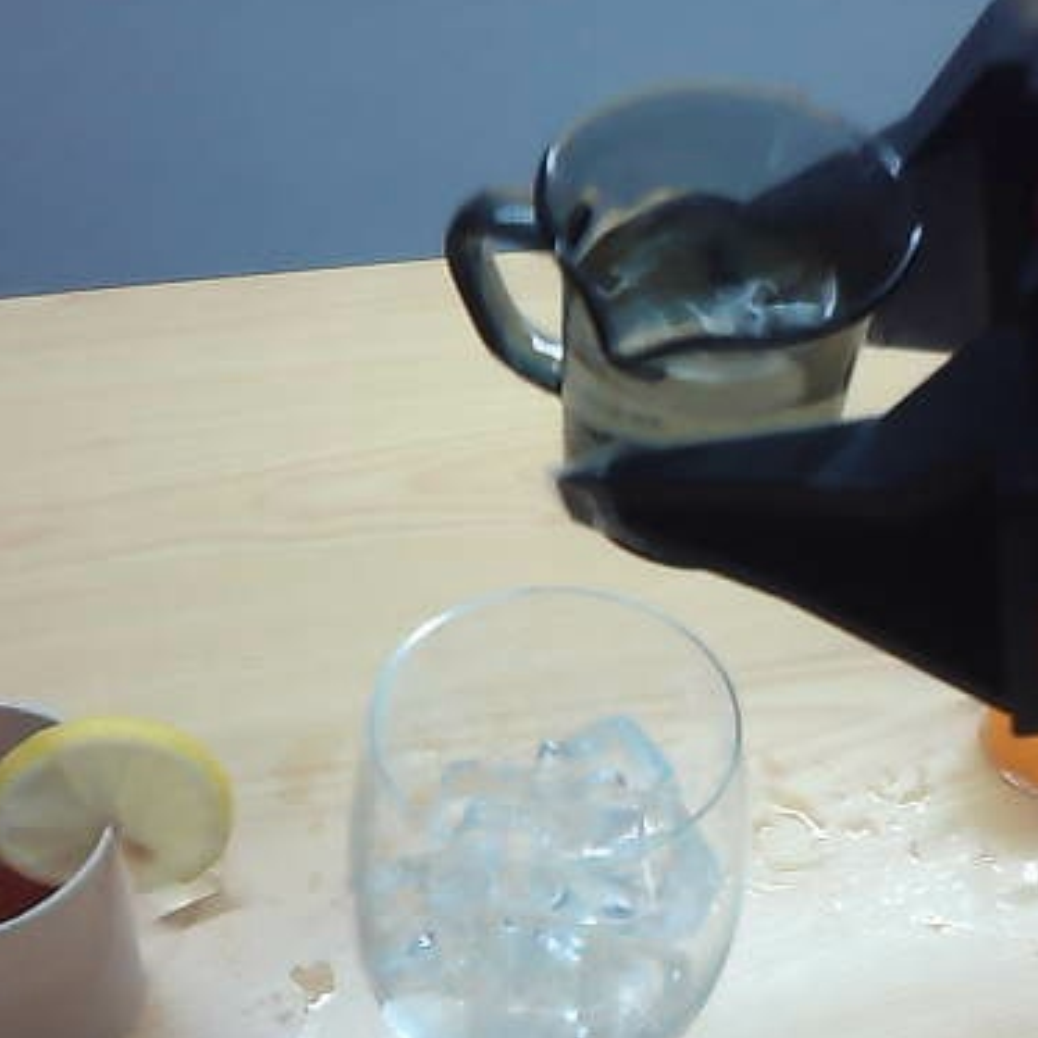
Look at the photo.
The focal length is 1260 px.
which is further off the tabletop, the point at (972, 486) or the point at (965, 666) point at (972, 486)
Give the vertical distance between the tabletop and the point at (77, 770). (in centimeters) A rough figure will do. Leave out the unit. 11
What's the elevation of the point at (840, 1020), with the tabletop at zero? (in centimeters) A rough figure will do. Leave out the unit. 0
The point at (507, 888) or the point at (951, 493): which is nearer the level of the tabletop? point at (507, 888)
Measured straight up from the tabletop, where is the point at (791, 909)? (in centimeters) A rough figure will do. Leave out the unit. 0
